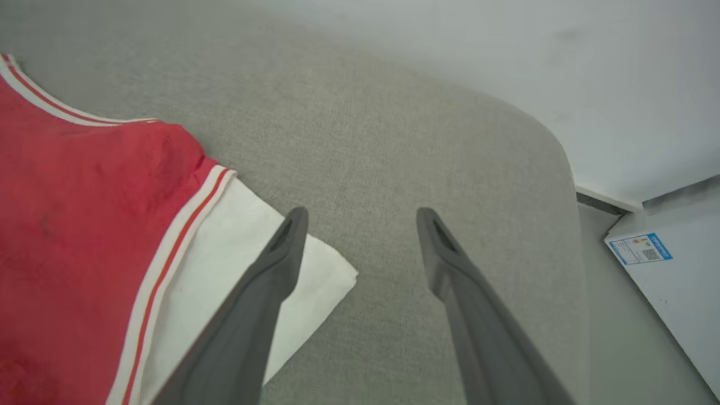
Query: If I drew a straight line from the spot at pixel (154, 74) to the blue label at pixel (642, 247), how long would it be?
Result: 98.9cm.
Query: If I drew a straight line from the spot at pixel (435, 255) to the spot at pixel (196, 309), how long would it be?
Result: 17.0cm.
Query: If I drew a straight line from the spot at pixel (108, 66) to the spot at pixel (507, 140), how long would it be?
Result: 40.3cm.
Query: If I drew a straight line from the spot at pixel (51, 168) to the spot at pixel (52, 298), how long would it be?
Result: 8.3cm.
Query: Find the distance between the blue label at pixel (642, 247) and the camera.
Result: 63.9cm.
